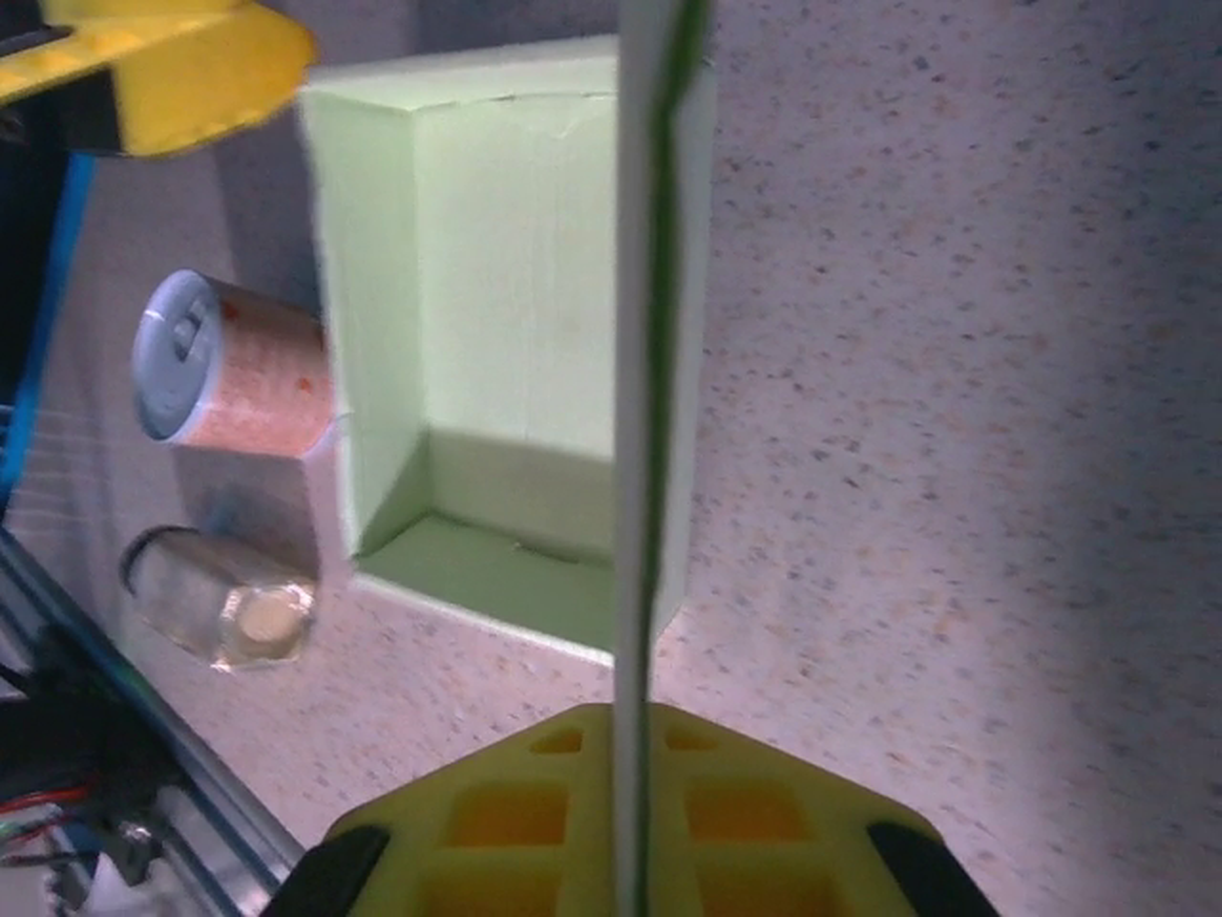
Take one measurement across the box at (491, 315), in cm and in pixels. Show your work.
True size ≈ 15.2 cm
Edges: (465, 54), (523, 634)
Size in pixels = √((523 - 465)² + (634 - 54)²) = 583 px
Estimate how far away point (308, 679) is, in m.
0.34
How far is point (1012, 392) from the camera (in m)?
0.19
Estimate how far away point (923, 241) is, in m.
0.20
